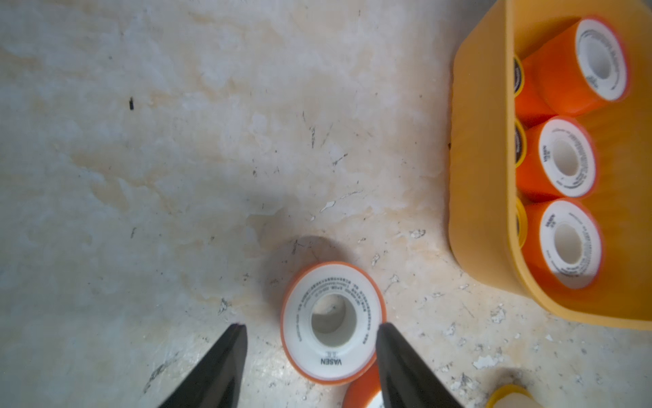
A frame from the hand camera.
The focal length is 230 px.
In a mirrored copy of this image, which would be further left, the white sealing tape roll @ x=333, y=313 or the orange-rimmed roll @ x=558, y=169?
the orange-rimmed roll
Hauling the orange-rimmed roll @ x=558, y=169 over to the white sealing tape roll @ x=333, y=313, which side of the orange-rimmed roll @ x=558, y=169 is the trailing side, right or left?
right
